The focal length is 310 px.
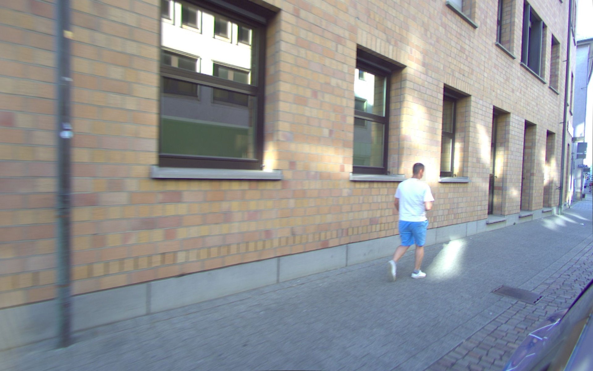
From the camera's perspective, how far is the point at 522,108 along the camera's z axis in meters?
10.1

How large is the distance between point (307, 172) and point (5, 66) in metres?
3.23

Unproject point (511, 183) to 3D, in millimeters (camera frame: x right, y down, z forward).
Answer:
(6977, 56, 9781)

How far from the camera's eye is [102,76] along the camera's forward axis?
2.76 meters

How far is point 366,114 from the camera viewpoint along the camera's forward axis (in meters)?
5.75

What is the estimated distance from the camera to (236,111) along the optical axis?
3.97 meters

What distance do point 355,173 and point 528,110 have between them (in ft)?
30.0

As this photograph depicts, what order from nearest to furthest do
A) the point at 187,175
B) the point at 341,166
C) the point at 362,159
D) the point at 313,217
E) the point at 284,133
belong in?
the point at 187,175 → the point at 284,133 → the point at 313,217 → the point at 341,166 → the point at 362,159

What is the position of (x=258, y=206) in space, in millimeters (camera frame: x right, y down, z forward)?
(-435, 298, 3863)

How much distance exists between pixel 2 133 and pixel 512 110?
1176cm

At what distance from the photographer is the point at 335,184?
4739 mm

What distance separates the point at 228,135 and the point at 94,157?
5.30ft

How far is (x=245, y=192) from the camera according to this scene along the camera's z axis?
12.3 ft

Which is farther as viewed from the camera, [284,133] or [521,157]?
[521,157]

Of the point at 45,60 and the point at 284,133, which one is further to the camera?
the point at 284,133

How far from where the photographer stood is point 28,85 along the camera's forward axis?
2.46 metres

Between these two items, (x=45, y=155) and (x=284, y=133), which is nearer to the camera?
(x=45, y=155)

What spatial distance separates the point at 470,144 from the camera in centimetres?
778

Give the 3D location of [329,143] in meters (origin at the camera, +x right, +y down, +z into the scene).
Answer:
(0.56, -0.56, 4.61)

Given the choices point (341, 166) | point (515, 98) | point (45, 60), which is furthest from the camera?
point (515, 98)

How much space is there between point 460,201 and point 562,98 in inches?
416

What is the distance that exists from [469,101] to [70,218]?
852cm

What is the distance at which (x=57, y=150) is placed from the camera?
8.12 feet
